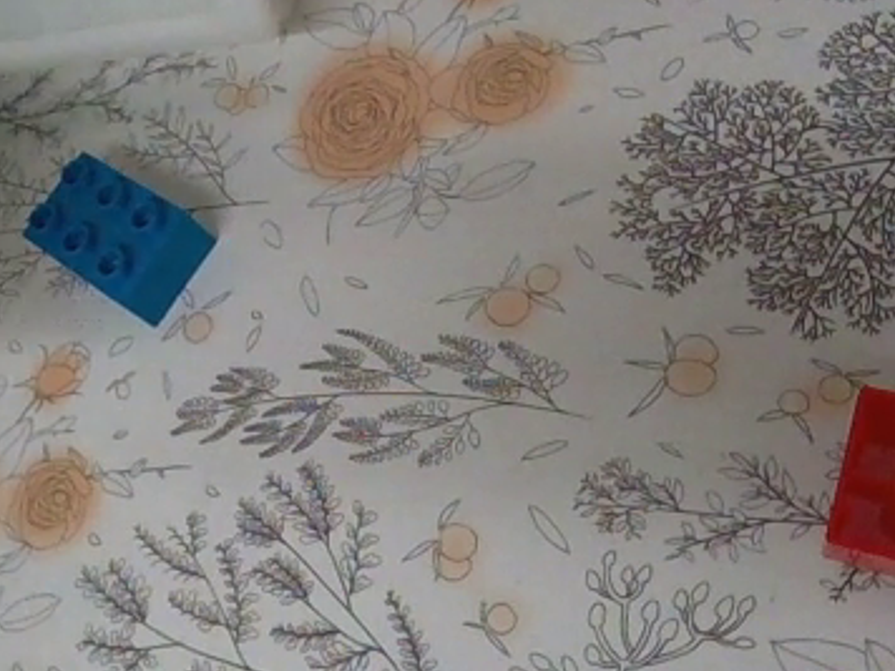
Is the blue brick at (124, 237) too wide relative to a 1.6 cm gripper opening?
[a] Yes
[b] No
[a]
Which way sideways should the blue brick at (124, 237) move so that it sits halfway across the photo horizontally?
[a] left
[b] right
[b]
